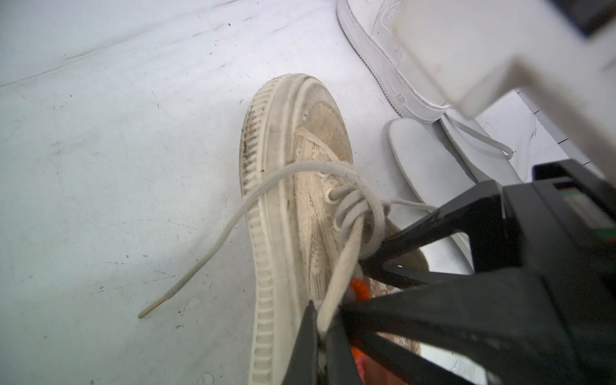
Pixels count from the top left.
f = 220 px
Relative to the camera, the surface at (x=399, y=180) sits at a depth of 0.257m.
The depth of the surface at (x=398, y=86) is 0.297m.
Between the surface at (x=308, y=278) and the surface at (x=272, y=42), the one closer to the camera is the surface at (x=308, y=278).
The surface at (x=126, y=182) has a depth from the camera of 0.164m.
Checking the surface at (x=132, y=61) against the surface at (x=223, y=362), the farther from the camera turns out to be the surface at (x=132, y=61).
